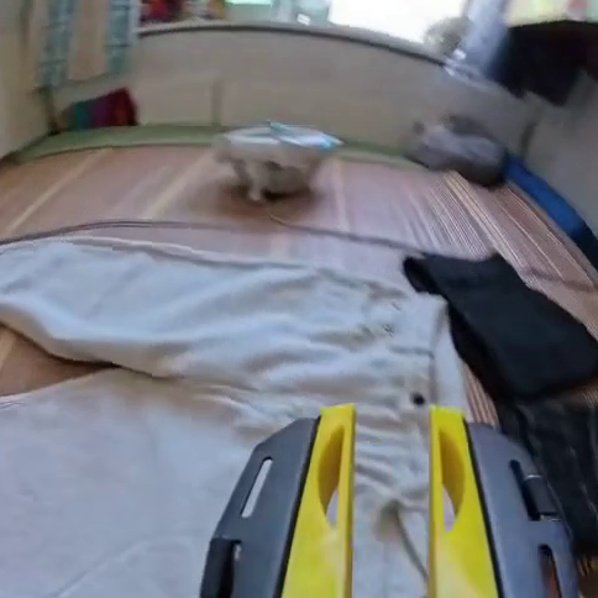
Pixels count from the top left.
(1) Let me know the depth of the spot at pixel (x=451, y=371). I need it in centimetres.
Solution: 57.1 cm from the camera.
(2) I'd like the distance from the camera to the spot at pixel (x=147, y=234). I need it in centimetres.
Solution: I'd say 89.2 cm.
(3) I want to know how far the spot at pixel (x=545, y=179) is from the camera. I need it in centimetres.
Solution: 174.3 cm from the camera.
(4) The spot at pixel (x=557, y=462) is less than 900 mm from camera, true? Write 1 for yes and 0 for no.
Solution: 1
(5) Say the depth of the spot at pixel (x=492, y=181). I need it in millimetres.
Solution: It's roughly 1680 mm from the lens.
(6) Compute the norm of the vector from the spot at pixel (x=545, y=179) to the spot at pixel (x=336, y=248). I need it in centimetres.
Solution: Somewhere around 169.1 cm.
